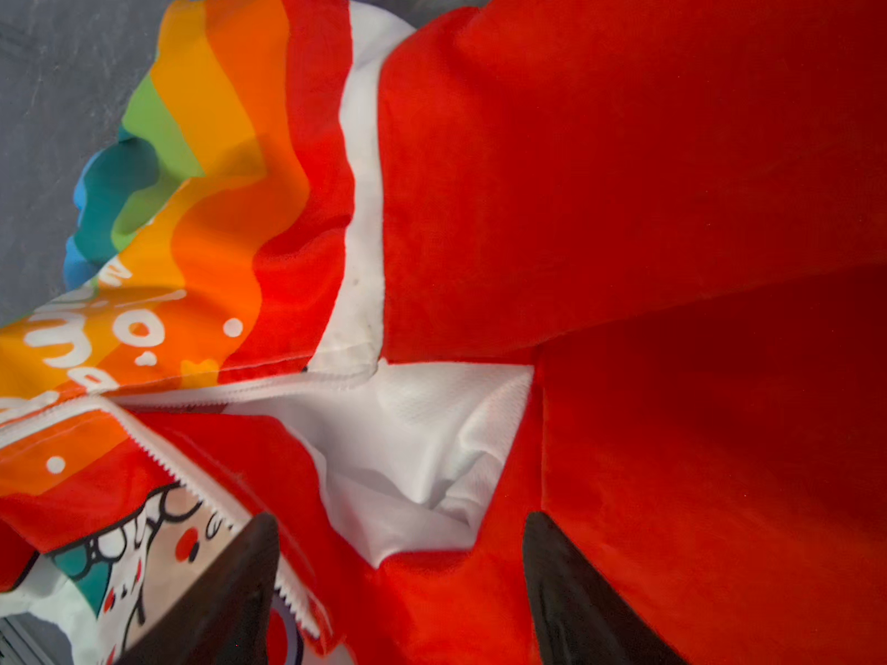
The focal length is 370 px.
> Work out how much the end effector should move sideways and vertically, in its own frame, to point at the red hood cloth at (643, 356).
72mm to the right, 30mm up
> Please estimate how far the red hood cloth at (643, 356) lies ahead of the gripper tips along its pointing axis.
30mm
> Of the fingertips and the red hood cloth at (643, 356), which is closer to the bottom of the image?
the fingertips
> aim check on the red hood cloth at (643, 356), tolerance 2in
no
